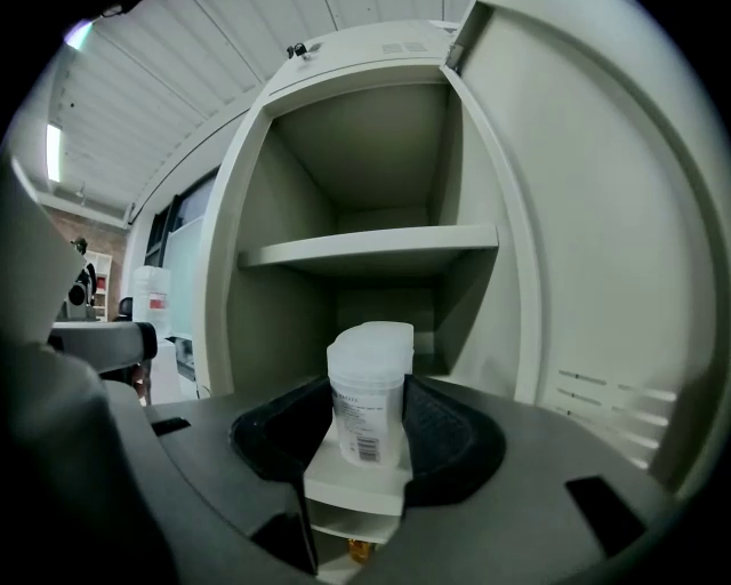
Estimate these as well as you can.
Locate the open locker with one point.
column 366, row 246

